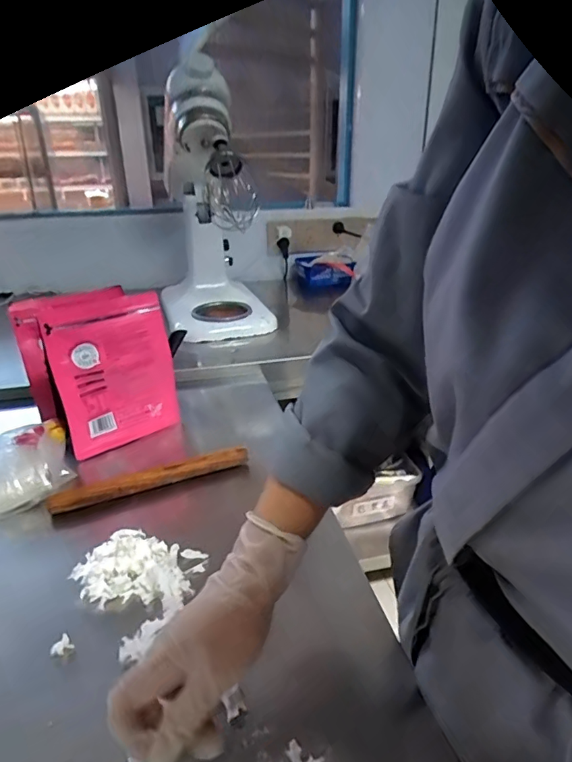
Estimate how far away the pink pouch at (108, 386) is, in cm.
65.3
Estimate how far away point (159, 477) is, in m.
0.574
